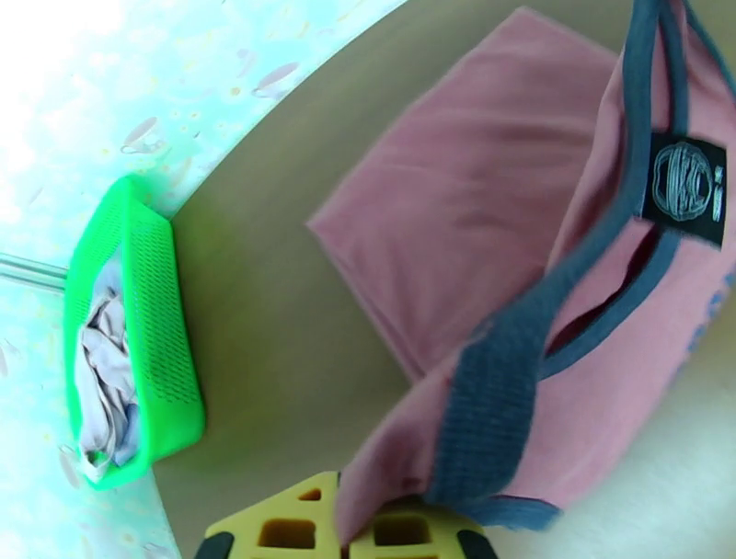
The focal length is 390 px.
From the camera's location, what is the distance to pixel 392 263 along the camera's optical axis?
297mm

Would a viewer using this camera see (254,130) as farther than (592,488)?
Yes

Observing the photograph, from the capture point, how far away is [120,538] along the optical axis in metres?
0.388

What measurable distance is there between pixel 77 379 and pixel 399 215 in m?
0.450

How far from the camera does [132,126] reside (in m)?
0.379

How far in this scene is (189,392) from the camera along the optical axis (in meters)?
0.372

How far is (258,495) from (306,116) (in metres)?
0.395

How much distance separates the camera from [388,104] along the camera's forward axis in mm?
328

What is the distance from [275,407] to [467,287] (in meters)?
0.201

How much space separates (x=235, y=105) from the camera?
1.373 feet

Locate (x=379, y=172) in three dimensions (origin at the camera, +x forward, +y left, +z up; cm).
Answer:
(32.0, -2.4, 10.0)

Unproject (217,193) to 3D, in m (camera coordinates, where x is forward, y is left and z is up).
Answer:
(0.453, 0.166, 0.120)

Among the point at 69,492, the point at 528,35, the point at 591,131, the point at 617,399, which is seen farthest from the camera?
the point at 69,492

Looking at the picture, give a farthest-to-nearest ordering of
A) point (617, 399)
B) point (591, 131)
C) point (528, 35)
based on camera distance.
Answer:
point (528, 35) → point (591, 131) → point (617, 399)

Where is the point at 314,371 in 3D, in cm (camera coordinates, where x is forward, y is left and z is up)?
(32.1, 3.1, -6.9)

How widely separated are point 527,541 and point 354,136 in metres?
0.366

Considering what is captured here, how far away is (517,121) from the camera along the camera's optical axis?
25.6 cm

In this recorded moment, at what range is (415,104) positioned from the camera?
0.311 meters

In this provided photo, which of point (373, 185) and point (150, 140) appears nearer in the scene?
point (373, 185)

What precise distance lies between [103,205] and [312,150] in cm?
31.7

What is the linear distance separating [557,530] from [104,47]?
1.910 ft

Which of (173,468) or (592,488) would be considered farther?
(173,468)

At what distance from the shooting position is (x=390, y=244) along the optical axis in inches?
11.86
